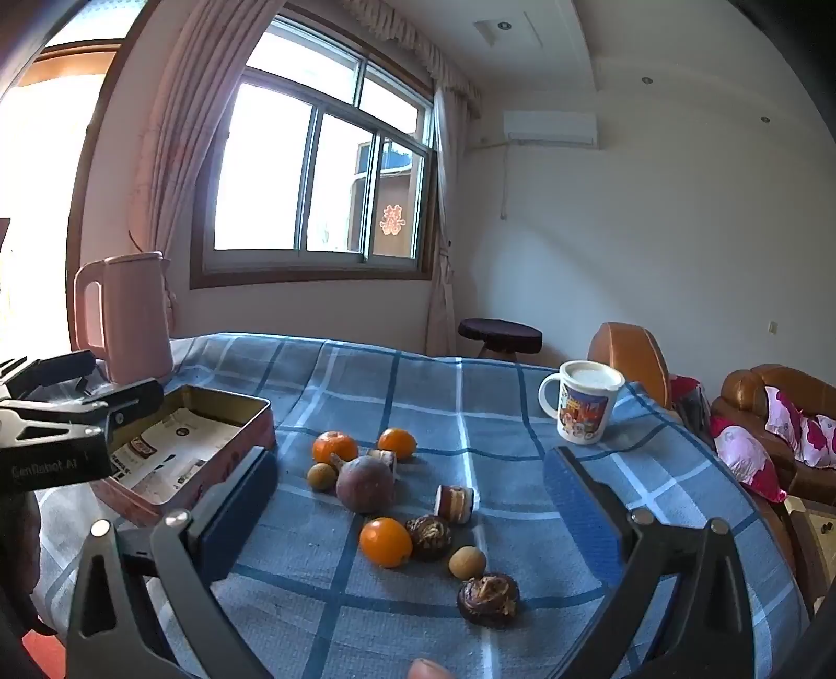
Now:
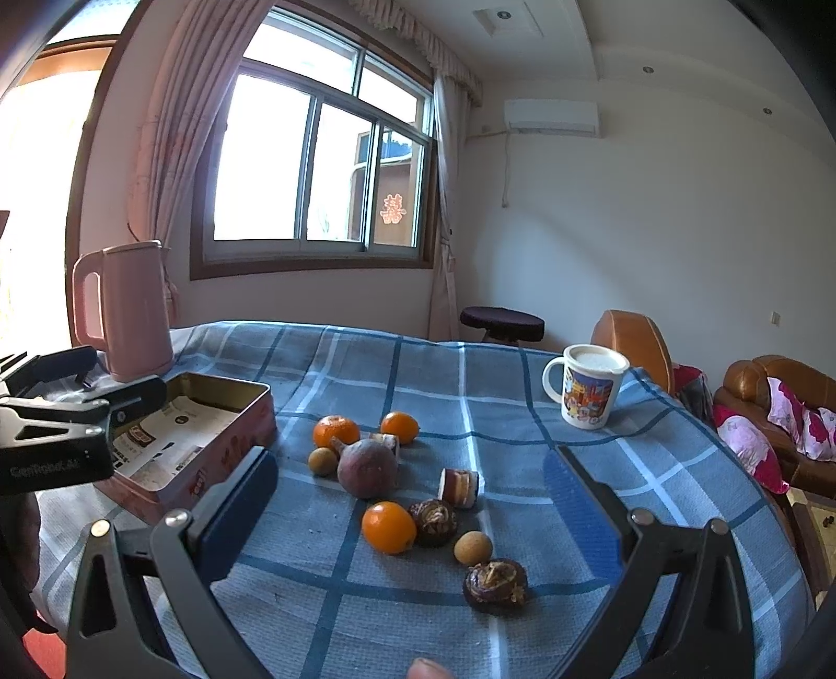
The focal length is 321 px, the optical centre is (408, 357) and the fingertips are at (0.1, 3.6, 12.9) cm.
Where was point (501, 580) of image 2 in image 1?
[493, 593]
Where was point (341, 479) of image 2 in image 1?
[339, 495]
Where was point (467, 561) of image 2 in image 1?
[461, 575]
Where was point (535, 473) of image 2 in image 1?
[530, 490]
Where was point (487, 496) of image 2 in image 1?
[482, 512]
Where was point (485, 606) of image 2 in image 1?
[478, 618]
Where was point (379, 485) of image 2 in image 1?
[376, 501]
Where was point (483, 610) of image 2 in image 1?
[476, 622]
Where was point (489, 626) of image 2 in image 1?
[482, 637]
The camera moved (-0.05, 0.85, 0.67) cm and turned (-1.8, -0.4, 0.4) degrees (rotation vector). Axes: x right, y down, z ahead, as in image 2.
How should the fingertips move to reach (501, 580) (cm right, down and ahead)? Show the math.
Match in image 1: (493, 593)
Lens distortion: too large to triangulate
Estimated depth ≈ 15.7 cm
Right of the camera ≈ 5.8 cm
Down from the camera ≈ 13.8 cm
Offset = (right, down, depth) - fingertips = (5.8, 13.8, 15.7) - (0.1, 3.6, 12.9) = (5.7, 10.2, 2.8) cm
Between the fingers? no
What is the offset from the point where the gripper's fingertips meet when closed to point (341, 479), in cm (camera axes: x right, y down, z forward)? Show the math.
Match in image 1: (339, 495)
Lens distortion: small
With the camera's turn undone = (339, 495) rotated by (1.8, 0.4, -0.4) degrees = (343, 483)
Parallax in y = 483 - 479 = 4 px, too small to triangulate
Estimated depth ≈ 24.5 cm
Right of the camera ≈ -5.5 cm
Down from the camera ≈ 10.0 cm
Offset = (right, down, depth) - fingertips = (-5.5, 10.0, 24.5) - (0.1, 3.6, 12.9) = (-5.6, 6.4, 11.6) cm
Between the fingers? no
